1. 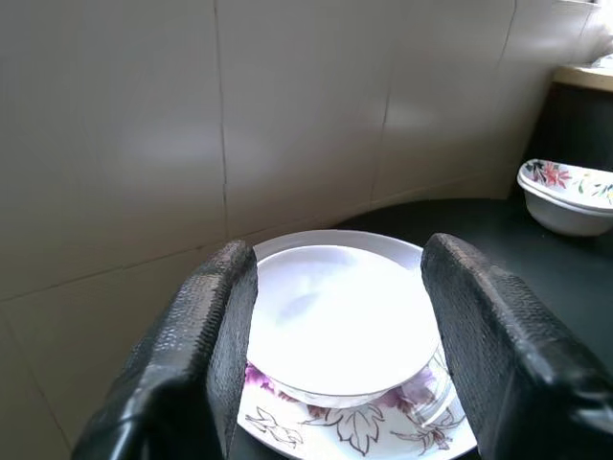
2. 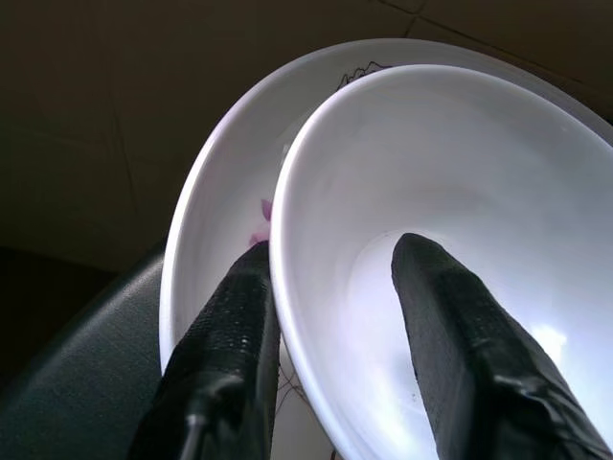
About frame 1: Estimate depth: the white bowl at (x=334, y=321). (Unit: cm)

28.0

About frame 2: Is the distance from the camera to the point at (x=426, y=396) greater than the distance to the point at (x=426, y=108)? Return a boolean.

false

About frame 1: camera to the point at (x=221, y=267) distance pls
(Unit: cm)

8.0

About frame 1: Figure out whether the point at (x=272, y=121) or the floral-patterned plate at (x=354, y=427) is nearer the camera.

floral-patterned plate at (x=354, y=427)

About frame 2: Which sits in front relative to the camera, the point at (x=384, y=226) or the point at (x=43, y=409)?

point at (x=43, y=409)

